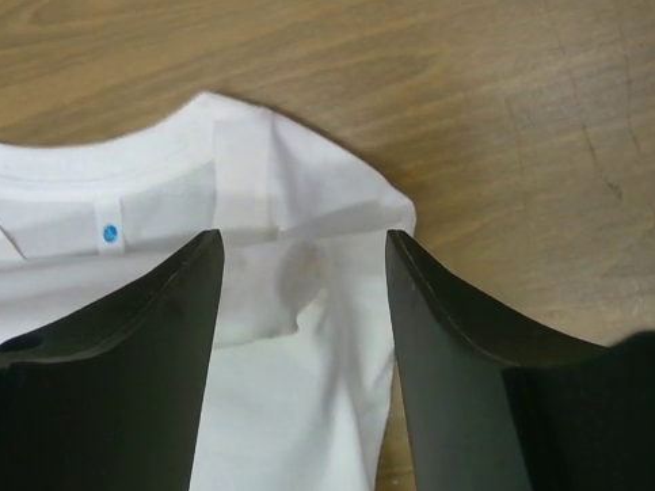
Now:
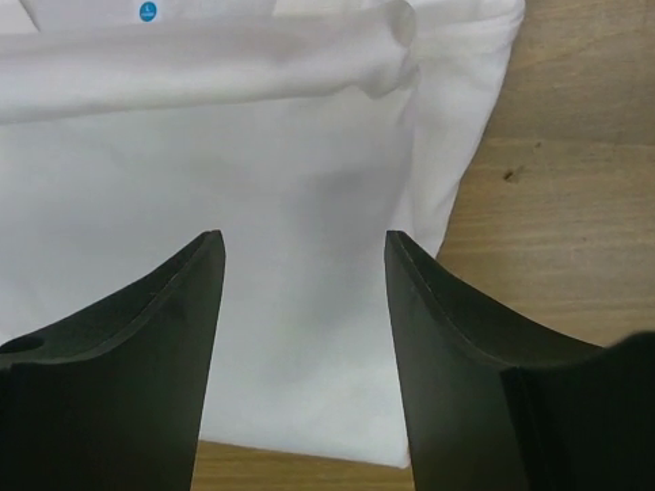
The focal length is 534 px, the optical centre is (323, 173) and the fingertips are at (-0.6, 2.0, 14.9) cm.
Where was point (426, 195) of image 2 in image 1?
[362, 376]
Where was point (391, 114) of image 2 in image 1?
[310, 327]
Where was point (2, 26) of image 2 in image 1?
out of view
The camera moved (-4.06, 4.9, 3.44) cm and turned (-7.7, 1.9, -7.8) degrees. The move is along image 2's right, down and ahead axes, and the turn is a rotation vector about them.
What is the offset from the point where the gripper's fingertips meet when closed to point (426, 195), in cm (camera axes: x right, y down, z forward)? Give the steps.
Match in image 1: (362, 376)
Lens distortion: small
Without the rotation = (362, 376) rotated by (7.7, -1.9, 7.8) degrees = (321, 299)
Disparity in x = 321 - 426 = -105 px
Pixels from centre = 321 - 323 = -2 px
Depth = (focal length * move right - pixels from centre * move ahead) / disparity = (534 * (-4.06) - (-2) * 3.44) / (-105) = (-2168.04 - (-6.88)) / (-105) = -2161.16 / (-105) = 20.6 cm
Right of the camera = (x - centre x) * depth / focal length = (426 - 323) * 20.6 / 534 = 4.0 cm
Down from the camera = (y - centre y) * depth / focal length = (195 - 173) * 20.6 / 534 = 0.8 cm
Offset = (right, down, depth) - fingertips = (4.0, 0.8, 20.6) - (-0.6, 2.0, 14.9) = (4.6, -1.2, 5.7) cm
Is that point where the fingertips would close? no
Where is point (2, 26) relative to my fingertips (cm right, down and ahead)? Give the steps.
Match in image 1: out of view, so can't triangulate
Estimated depth ≈ 24.4 cm
Right of the camera ≈ -14.9 cm
Down from the camera ≈ -6.8 cm
Offset = (right, down, depth) - fingertips = (-14.9, -6.8, 24.4) - (-0.6, 2.0, 14.9) = (-14.3, -8.8, 9.5) cm
Is that point where the fingertips would close? no
